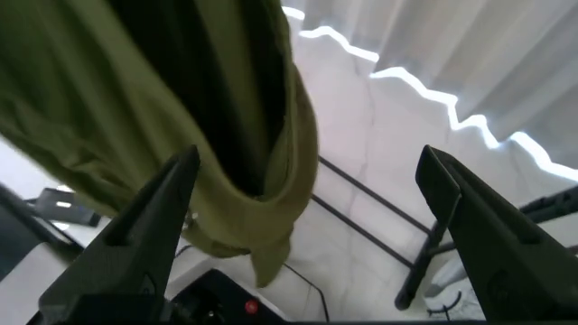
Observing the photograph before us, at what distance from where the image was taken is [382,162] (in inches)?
45.49

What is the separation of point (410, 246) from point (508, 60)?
728mm

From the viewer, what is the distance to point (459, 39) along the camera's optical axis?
3.550ft

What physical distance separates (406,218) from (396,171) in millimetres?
185

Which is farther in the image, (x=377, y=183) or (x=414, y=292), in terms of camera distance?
(x=377, y=183)

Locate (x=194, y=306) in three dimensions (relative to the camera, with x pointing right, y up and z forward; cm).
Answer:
(-21.7, -33.6, 67.5)

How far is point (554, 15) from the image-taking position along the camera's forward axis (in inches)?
33.18

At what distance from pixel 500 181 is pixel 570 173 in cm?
29.6

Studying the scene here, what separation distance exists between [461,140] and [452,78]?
0.267 meters

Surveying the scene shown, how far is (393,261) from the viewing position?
987 millimetres

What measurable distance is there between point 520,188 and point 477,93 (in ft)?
1.346

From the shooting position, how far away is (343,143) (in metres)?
1.183

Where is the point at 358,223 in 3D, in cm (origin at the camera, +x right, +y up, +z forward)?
(25.2, -21.7, 104.2)

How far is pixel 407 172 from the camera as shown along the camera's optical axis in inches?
44.89

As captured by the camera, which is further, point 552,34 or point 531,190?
point 531,190

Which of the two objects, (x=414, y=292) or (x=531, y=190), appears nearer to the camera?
(x=414, y=292)

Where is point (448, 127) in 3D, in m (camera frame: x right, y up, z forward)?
(0.690, 0.151, 1.244)

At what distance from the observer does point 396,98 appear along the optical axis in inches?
51.19

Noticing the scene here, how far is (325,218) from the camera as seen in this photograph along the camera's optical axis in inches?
40.99

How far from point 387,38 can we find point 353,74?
20.6cm

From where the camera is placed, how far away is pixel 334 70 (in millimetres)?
1352
